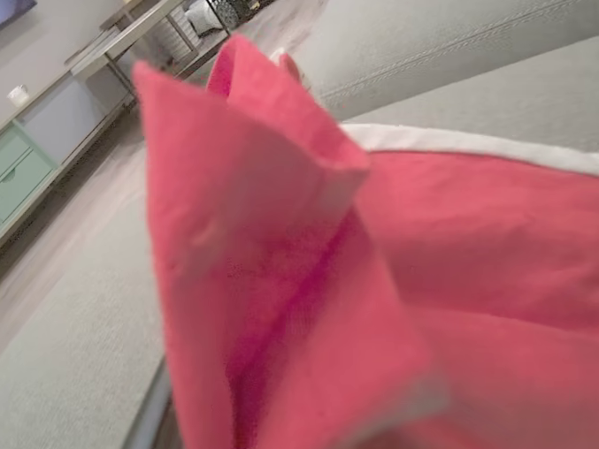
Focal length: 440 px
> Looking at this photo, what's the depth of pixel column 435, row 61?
about 49.6 cm
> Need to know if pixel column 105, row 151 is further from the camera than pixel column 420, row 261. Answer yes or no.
yes
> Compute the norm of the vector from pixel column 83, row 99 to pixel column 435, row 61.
about 235.8 cm
